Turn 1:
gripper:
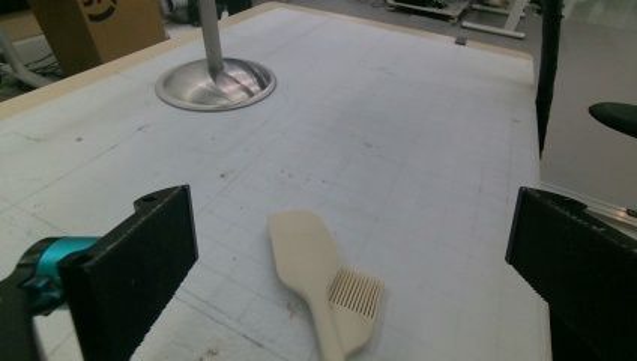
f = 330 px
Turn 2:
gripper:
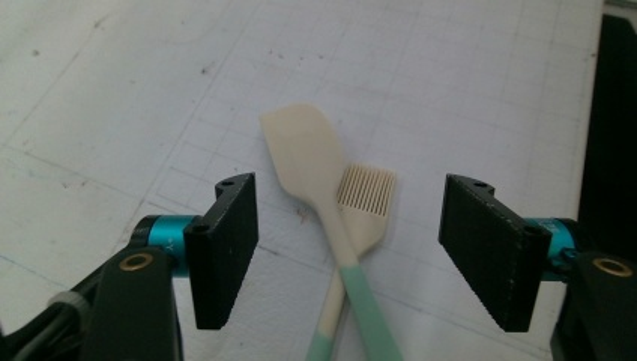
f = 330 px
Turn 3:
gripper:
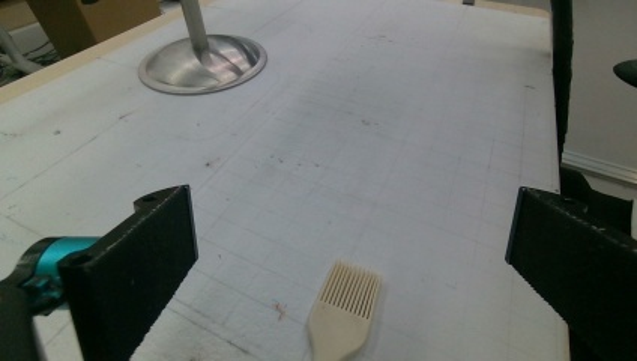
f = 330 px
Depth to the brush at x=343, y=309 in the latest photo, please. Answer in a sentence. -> The brush at x=343, y=309 in the latest photo sits about 17.8 cm away.
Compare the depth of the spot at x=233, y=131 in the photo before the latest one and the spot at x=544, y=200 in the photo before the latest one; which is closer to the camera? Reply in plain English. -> The spot at x=544, y=200 in the photo before the latest one.
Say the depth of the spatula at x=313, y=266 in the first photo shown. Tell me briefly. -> Roughly 20.6 cm from the viewpoint.
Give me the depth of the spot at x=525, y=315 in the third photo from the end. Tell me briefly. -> About 20.6 cm.
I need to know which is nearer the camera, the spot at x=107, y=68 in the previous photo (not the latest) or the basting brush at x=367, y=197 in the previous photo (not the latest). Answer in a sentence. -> I'd say the basting brush at x=367, y=197 in the previous photo (not the latest).
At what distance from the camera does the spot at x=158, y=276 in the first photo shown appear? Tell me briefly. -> 7.6 cm or so.
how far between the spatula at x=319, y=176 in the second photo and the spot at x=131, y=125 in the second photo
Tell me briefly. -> Around 14.7 cm, point to point.
